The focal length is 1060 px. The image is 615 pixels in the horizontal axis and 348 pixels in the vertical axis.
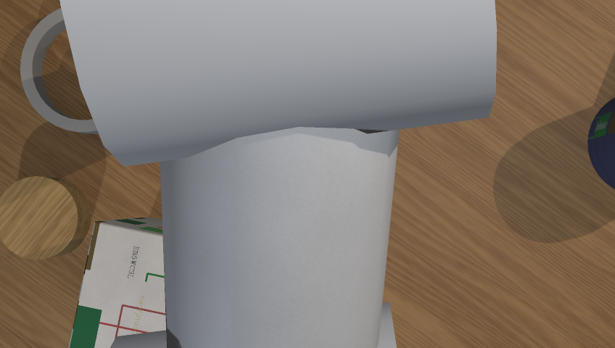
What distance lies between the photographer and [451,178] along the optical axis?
773 millimetres

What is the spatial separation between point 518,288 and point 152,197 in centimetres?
27.7

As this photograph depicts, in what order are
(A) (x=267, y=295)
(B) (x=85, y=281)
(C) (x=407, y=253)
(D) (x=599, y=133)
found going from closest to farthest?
(A) (x=267, y=295), (B) (x=85, y=281), (D) (x=599, y=133), (C) (x=407, y=253)

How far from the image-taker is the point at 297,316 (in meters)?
0.250

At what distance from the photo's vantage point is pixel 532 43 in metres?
0.772

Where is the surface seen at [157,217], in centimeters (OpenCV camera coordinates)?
(-11.2, 3.2, 78.3)

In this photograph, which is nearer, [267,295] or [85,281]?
[267,295]

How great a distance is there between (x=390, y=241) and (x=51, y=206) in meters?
0.245

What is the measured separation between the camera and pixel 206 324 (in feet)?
0.842

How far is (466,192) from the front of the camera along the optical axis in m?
0.772

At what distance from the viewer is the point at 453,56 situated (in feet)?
0.680

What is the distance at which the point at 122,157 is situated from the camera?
22.9 centimetres

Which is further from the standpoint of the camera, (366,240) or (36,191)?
(36,191)

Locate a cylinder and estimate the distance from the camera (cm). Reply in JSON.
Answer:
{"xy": [43, 217], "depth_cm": 75.1}

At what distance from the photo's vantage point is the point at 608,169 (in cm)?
72.3

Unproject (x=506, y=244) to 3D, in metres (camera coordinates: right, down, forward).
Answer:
(0.145, 0.051, 0.770)

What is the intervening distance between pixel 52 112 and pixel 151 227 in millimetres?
147

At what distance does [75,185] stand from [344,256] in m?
0.571
